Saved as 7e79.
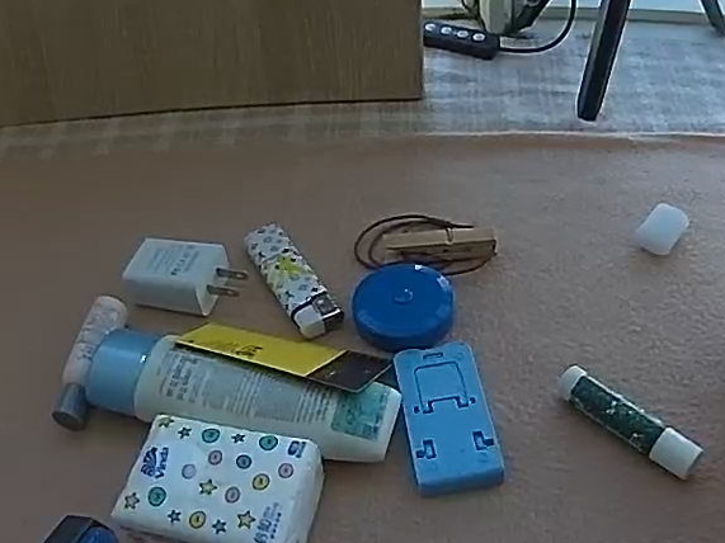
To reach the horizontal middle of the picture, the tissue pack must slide right.
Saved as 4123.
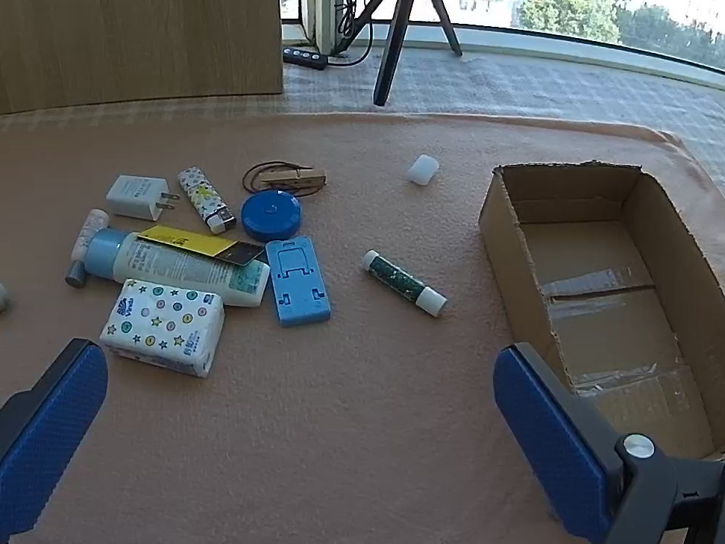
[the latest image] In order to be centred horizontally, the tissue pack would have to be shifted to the right.
